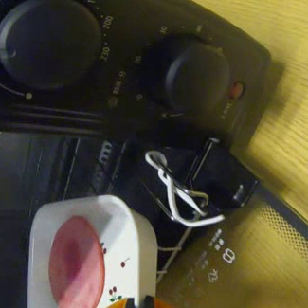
- Which object has the greater depth, point 195,60 or point 283,161?
= point 283,161
- I'd like to know which is nearer the camera: point 276,19 or point 80,63.
= point 80,63
- how far away is the black toaster oven at pixel 64,113 from the camera in this shot
Answer in centimetres. Digits only.
= 12.0
- Give the depth of point 129,299 relative to the camera. Answer in centimetres. Digits only.
= 12.8
